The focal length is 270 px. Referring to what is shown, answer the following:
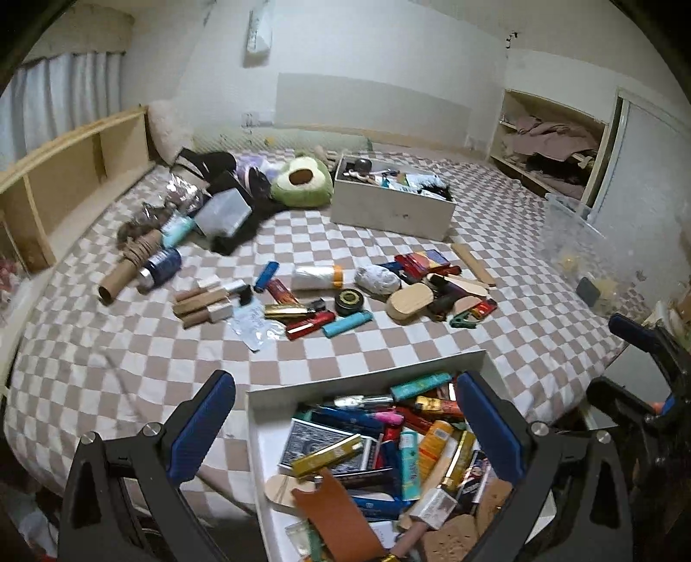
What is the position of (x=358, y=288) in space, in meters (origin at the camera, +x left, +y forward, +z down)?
(-0.023, 0.481, 0.014)

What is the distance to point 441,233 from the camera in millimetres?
660

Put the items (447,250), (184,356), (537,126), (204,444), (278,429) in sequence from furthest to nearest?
(537,126), (447,250), (184,356), (278,429), (204,444)

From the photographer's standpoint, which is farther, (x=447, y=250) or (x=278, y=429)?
(x=447, y=250)

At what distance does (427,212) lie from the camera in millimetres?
626

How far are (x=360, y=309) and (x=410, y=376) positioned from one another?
149 mm

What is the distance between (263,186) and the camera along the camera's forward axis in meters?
0.68

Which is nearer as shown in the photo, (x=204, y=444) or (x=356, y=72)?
(x=204, y=444)

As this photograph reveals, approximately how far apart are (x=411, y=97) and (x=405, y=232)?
1101 millimetres

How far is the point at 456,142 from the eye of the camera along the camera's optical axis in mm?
1453

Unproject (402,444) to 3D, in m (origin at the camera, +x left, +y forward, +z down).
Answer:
(-0.062, 0.239, 0.173)

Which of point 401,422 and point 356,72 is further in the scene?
point 356,72

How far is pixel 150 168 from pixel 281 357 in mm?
1073

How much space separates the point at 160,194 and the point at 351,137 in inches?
38.94

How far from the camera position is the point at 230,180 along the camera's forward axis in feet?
1.84

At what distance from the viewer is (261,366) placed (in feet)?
1.08

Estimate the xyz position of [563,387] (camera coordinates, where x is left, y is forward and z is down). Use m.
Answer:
(-0.387, 0.321, 0.180)

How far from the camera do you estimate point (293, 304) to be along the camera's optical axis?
1.335ft

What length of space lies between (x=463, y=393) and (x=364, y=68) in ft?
4.99

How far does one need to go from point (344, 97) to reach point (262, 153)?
0.55 metres

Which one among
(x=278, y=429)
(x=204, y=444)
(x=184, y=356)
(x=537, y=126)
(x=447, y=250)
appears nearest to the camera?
(x=204, y=444)

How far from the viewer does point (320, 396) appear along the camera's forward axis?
0.29 meters

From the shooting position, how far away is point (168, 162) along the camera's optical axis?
0.89 m
